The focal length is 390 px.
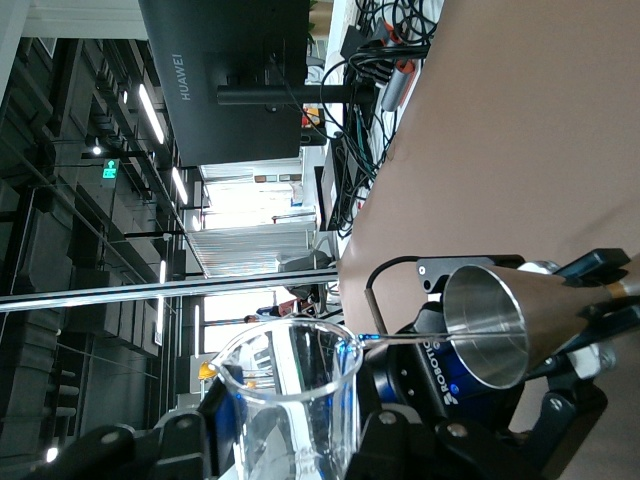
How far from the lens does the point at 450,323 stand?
17.0 centimetres

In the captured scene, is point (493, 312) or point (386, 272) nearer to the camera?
point (493, 312)

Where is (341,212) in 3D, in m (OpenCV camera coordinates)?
(0.052, -0.081, 1.079)

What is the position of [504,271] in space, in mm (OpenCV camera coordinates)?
(65, 11, 137)

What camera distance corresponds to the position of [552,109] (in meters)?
0.316

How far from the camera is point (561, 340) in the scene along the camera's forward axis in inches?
5.29

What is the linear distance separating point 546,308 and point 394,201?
0.596 metres

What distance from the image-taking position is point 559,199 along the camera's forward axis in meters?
0.315

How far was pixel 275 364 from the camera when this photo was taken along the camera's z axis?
0.551ft

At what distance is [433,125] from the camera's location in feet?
1.756

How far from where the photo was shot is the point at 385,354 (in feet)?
0.826

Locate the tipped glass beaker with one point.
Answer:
(291,400)

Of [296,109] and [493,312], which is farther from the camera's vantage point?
[296,109]

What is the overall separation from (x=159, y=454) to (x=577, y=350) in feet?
0.521

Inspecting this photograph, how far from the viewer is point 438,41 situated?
1.643ft

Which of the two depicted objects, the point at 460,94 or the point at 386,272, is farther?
the point at 386,272

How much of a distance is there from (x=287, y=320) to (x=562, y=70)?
0.298 metres

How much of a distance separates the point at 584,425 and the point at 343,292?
109.9cm
